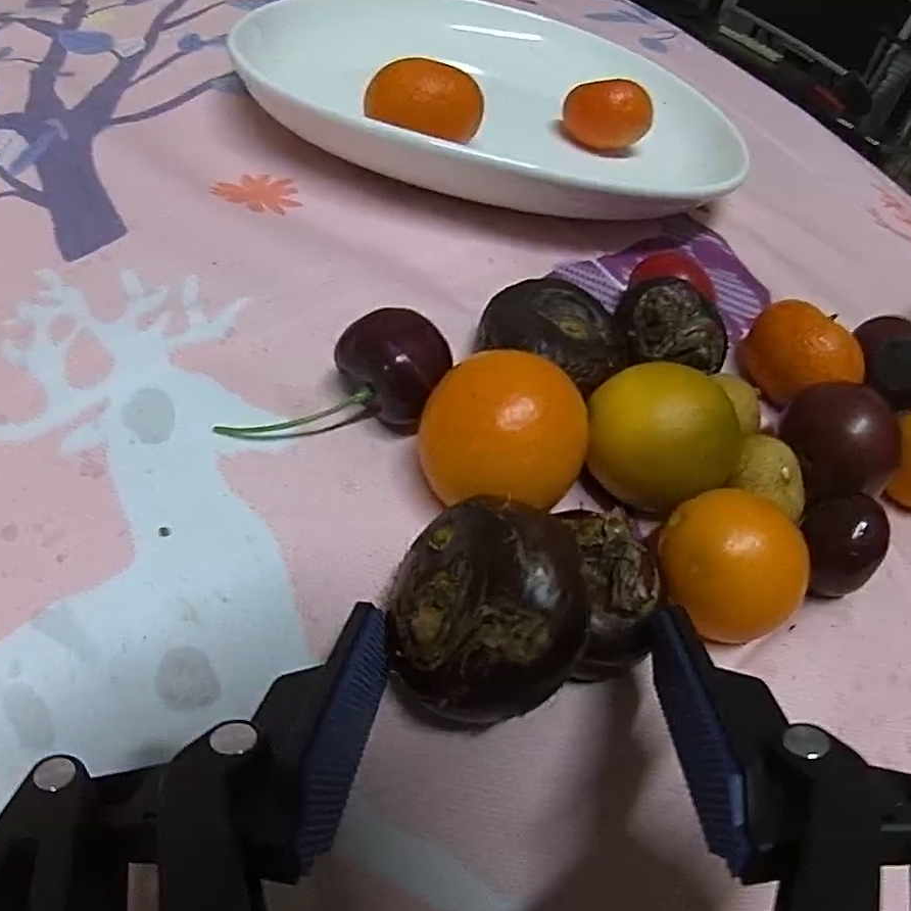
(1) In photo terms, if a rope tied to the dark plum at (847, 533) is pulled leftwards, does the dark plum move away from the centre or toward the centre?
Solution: Toward the centre.
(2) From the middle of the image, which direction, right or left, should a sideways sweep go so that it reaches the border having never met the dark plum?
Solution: Left.
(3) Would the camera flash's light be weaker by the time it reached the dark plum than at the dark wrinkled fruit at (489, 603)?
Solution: Yes.
